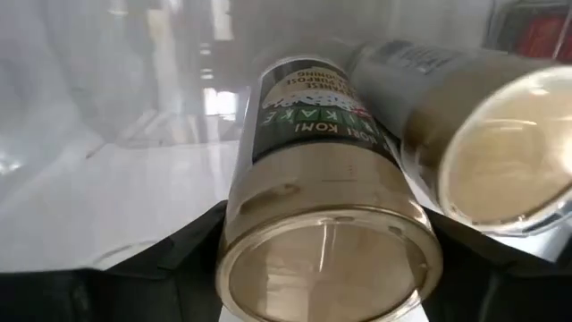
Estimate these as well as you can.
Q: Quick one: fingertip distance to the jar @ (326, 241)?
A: 3.9 cm
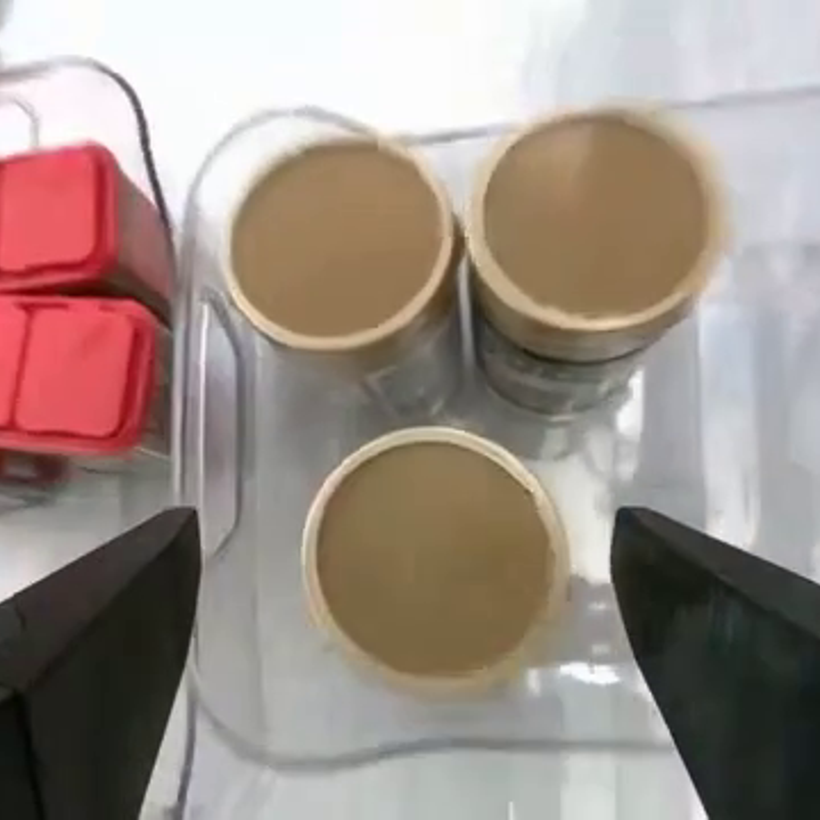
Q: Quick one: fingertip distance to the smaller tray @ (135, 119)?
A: 29.2 cm
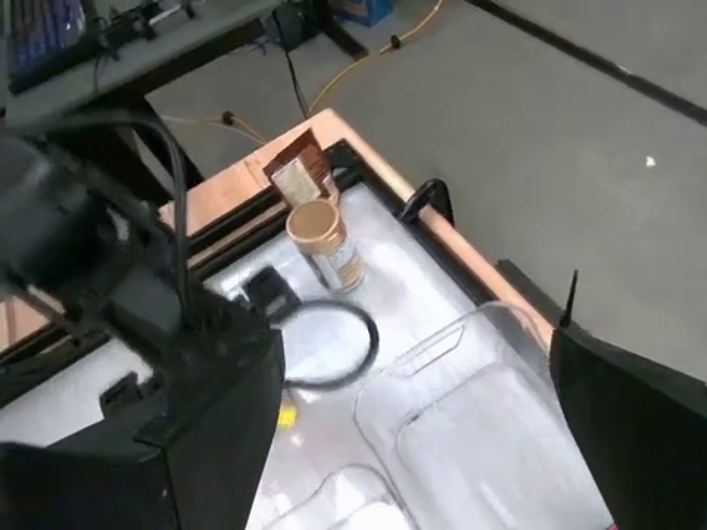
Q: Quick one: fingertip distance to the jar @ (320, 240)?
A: 40.2 cm
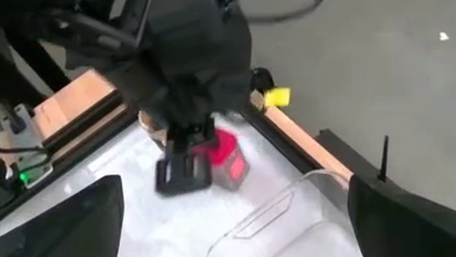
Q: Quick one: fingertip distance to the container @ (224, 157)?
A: 39.1 cm
